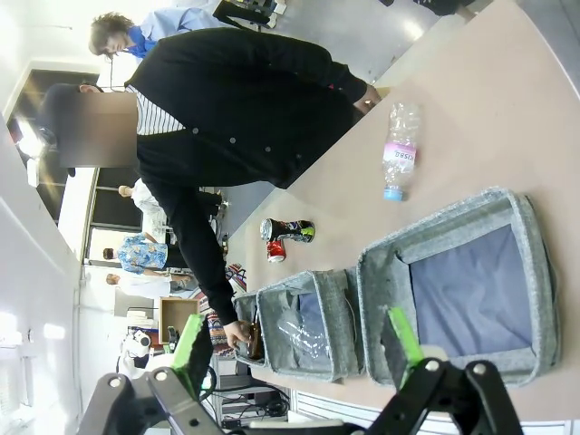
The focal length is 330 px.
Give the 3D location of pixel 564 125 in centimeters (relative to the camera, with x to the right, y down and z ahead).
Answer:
(34.0, -12.2, 29.0)

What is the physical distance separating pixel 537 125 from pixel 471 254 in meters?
0.203

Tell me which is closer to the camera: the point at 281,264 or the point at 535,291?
the point at 535,291

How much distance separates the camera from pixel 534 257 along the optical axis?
0.892ft

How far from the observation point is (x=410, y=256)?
0.515 meters

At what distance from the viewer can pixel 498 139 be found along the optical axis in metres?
0.385

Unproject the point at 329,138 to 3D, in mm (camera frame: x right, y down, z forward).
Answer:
(112, -245, 909)

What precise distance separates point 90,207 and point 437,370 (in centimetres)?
671.8

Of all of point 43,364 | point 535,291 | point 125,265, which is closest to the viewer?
point 535,291

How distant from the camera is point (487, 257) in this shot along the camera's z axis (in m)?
0.389

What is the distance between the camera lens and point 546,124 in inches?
12.33

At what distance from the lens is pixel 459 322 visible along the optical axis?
1.370ft

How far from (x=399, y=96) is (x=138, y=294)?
186.55 inches

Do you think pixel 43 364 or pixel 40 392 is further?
pixel 43 364

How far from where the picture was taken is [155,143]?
785 mm

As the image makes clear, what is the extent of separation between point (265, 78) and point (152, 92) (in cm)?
28.0

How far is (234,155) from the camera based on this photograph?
0.858m
